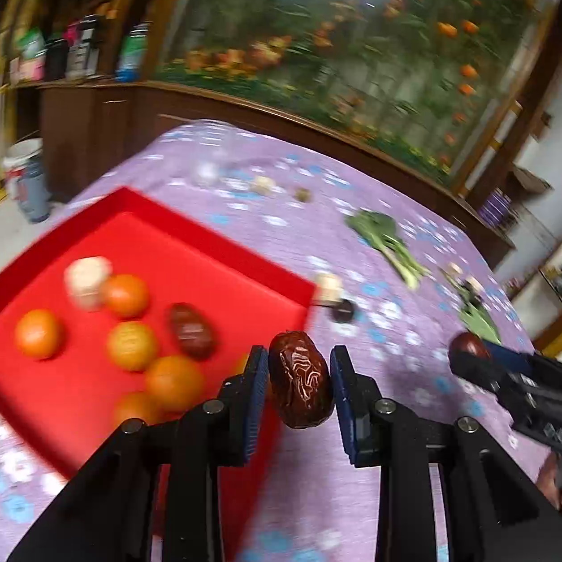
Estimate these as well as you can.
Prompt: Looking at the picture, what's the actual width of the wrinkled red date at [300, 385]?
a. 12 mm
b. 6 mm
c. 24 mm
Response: c.

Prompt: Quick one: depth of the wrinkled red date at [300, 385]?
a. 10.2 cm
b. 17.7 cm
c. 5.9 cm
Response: a.

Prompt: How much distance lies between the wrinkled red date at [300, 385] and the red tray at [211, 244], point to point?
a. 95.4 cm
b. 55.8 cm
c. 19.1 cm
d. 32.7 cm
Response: c.

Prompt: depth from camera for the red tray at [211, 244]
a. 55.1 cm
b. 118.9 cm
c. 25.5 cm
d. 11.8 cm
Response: c.

